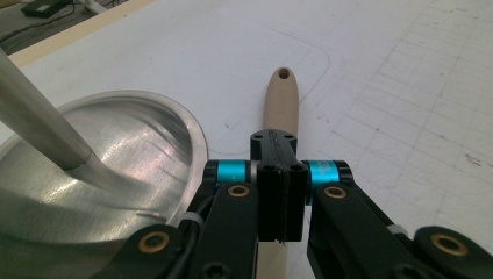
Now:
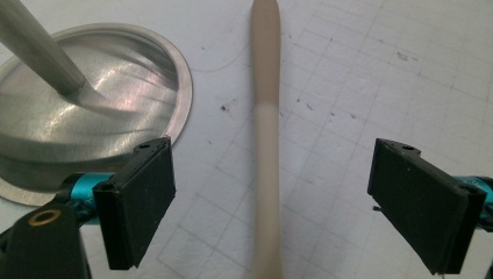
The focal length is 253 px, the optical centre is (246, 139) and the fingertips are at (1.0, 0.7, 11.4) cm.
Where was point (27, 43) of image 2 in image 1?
[28, 121]
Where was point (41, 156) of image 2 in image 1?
[31, 235]
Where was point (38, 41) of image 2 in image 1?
[42, 117]
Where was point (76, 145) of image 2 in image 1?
[74, 224]
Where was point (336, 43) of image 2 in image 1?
[384, 135]
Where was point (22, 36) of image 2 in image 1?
[24, 115]
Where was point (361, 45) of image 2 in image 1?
[415, 140]
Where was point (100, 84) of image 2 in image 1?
[111, 155]
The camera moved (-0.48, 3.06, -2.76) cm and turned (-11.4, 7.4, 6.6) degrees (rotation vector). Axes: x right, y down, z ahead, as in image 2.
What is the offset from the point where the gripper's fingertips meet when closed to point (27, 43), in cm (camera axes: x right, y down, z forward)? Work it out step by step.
Same point in image 1: (28, 121)
Lens distortion: small
Corrected for the turn = (28, 121) rotated by (11.4, -7.4, -6.6) degrees = (-48, 95)
Disparity in x = -48 - 27 = -75 px
Pixels from centre = -48 - 246 = -294 px
Depth = (focal length × move right - pixels from centre × move ahead) / disparity = (253 × (-0.48) - (-294) × (-2.76)) / (-75) = (-121.44 - 811.44) / (-75) = -932.88 / (-75) = 12.4 cm
Right of the camera ≈ -10.9 cm
Down from the camera ≈ -4.8 cm
Offset = (right, down, depth) - fingertips = (-10.9, -4.8, 12.4) - (1.0, 0.7, 11.4) = (-11.9, -5.5, 1.0) cm
Between the fingers? no
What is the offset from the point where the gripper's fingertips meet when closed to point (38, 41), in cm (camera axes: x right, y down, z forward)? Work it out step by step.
Same point in image 1: (42, 117)
Lens distortion: small
Corrected for the turn = (42, 117) rotated by (11.4, -7.4, -6.6) degrees = (-31, 88)
Disparity in x = -31 - 38 = -69 px
Pixels from centre = -31 - 246 = -277 px
Depth = (focal length × move right - pixels from centre × move ahead) / disparity = (253 × (-0.48) - (-277) × (-2.76)) / (-69) = (-121.44 - 764.52) / (-69) = -885.96 / (-69) = 12.8 cm
Right of the camera = (x - centre x) × depth / focal length = (38 - 246) × 12.8 / 253 = -10.5 cm
Down from the camera = (y - centre y) × depth / focal length = (41 - 139) × 12.8 / 253 = -5.0 cm
Offset = (right, down, depth) - fingertips = (-10.5, -5.0, 12.8) - (1.0, 0.7, 11.4) = (-11.5, -5.7, 1.4) cm
Between the fingers? no
